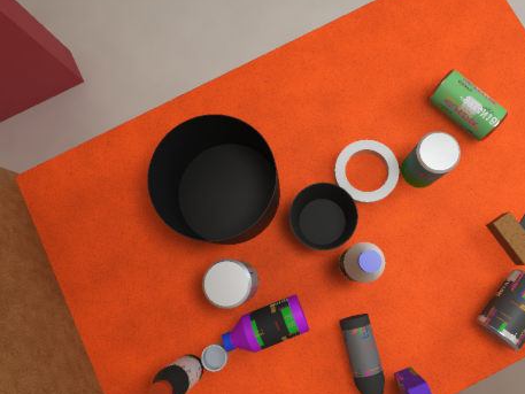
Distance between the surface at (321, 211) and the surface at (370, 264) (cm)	21.5
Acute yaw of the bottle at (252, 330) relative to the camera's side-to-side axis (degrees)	21
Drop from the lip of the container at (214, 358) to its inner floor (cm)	1.9
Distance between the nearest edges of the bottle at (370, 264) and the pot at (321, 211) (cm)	1.0
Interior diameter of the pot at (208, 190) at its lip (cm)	19.0
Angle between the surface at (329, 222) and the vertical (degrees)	90
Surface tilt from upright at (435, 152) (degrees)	90
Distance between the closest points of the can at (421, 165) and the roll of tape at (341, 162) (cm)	0.8
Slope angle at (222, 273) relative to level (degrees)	0
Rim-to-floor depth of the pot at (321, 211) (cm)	7.7
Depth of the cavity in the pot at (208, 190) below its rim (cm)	13.8
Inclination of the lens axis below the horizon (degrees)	78
